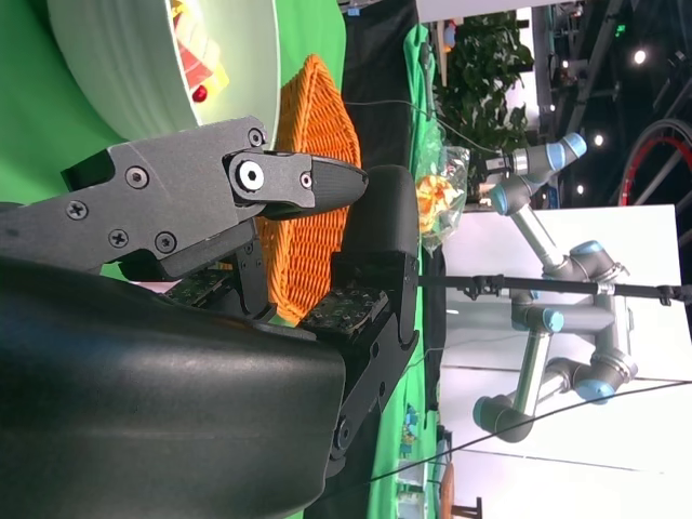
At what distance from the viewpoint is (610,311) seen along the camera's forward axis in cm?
158.9

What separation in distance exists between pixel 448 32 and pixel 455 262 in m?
1.828

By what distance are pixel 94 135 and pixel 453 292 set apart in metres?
1.571

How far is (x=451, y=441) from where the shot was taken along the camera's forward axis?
1.802 meters

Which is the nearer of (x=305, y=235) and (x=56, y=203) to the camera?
(x=56, y=203)

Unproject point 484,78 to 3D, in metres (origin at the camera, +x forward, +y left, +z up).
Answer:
(4.159, -1.330, 1.795)

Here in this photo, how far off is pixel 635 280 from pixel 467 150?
114.2 cm

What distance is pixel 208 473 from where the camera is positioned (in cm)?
7.4

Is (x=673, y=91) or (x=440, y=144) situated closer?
(x=440, y=144)

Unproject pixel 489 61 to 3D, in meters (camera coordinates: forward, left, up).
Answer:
(4.161, -1.376, 1.971)

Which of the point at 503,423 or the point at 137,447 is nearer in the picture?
the point at 137,447

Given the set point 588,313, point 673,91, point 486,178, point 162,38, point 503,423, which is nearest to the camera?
point 162,38

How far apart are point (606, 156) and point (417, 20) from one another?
5155 millimetres

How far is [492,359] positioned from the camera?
6.301 ft

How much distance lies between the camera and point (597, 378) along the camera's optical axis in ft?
4.975

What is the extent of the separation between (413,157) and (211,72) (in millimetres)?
792

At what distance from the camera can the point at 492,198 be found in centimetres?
151.9

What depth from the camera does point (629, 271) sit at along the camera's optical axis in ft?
5.636

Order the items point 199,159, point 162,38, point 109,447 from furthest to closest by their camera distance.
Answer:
point 162,38 → point 199,159 → point 109,447

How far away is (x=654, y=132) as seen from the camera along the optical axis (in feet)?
14.593

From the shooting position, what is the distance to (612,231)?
178.6 centimetres

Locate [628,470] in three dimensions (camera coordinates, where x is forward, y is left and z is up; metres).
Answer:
(1.752, -1.170, -0.898)

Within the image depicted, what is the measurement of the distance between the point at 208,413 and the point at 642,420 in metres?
2.209
